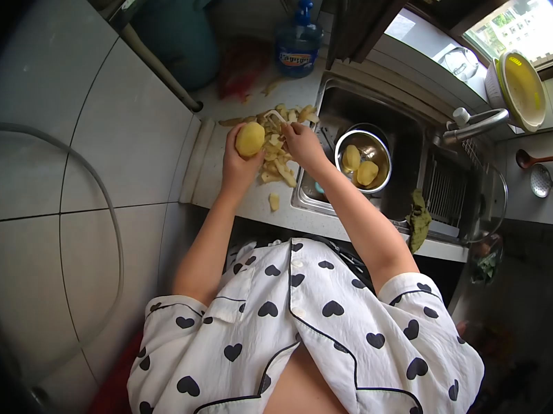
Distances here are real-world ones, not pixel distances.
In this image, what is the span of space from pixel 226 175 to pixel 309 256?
0.21 meters

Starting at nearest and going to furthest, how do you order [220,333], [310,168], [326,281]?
[220,333]
[326,281]
[310,168]

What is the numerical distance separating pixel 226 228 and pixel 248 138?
16.9cm

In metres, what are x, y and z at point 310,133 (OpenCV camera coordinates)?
(0.062, -0.134, 0.367)

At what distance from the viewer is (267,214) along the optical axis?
1.814ft

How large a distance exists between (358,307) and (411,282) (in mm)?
85

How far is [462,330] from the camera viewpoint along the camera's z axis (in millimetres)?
507

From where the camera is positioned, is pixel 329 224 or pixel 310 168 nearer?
pixel 310 168

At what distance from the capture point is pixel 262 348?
17.4cm

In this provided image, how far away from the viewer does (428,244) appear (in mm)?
560

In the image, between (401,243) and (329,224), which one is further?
(329,224)

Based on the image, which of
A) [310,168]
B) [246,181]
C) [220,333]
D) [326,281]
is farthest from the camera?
[246,181]

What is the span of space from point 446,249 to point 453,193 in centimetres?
25.7

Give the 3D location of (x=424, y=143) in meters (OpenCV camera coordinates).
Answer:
(0.502, -0.215, 0.569)

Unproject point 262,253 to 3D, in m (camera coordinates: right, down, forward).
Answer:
(-0.025, 0.082, 0.371)

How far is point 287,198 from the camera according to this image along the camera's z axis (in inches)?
21.67

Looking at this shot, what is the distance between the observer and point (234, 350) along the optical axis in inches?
7.03

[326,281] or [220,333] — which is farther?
[326,281]

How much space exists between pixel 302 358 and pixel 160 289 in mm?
427

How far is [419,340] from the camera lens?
5.83 inches

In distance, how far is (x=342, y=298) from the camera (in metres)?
0.23

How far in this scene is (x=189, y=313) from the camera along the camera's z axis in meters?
0.25

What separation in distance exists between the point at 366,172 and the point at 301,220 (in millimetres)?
308
